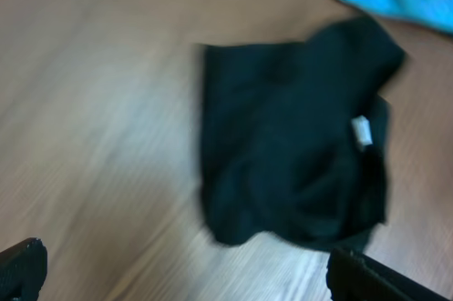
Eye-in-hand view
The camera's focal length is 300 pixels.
Of the dark cloth at (293, 185) and the small white tag, the manipulator's fingertips sit nearer to the dark cloth.
